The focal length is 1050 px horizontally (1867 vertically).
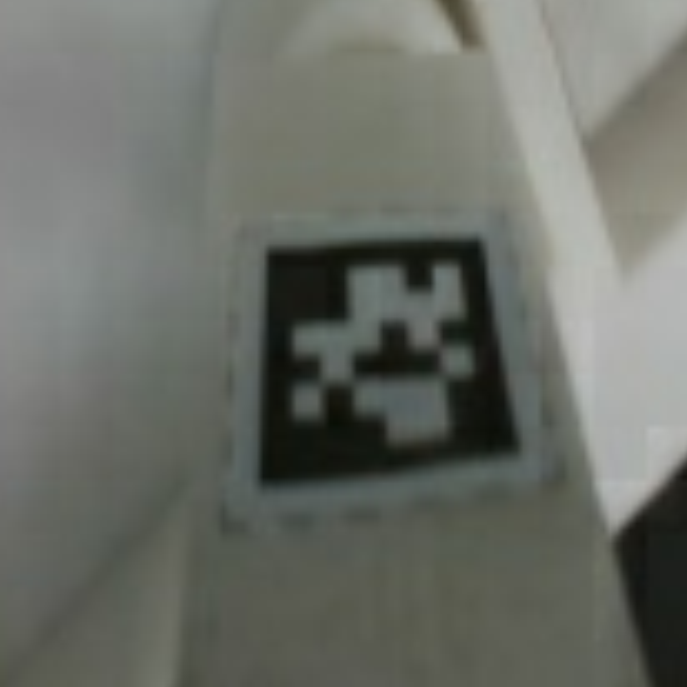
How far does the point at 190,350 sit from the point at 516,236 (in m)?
0.076

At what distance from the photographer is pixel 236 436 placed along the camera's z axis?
0.266ft

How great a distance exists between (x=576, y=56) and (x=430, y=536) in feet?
0.211

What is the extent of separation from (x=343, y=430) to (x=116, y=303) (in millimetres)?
81

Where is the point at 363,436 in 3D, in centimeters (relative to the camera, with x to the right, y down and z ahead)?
(0.2, 0.4, 8.0)

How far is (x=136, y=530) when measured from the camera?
0.541 ft

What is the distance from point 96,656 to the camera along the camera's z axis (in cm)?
15.7

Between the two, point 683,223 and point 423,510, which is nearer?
point 423,510

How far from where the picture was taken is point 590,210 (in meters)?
0.134

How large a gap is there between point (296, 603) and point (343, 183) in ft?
0.104

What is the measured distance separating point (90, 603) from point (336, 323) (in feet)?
0.292

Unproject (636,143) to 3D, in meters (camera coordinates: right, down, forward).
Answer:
(0.039, -0.015, 0.141)

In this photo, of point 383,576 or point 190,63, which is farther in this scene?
point 190,63

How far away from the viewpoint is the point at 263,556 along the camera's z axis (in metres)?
0.074

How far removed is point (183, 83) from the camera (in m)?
0.147

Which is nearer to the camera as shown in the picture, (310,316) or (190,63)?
(310,316)

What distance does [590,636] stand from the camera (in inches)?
2.75

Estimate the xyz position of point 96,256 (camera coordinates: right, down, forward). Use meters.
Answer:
(-0.036, -0.007, 0.152)

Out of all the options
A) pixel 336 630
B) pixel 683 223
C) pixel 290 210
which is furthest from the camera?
pixel 683 223

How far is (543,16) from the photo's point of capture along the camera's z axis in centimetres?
12.6

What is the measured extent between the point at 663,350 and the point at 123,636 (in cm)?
8.0

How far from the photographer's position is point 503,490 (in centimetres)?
7.7

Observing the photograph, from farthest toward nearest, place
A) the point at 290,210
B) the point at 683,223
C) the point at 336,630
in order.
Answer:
the point at 683,223
the point at 290,210
the point at 336,630
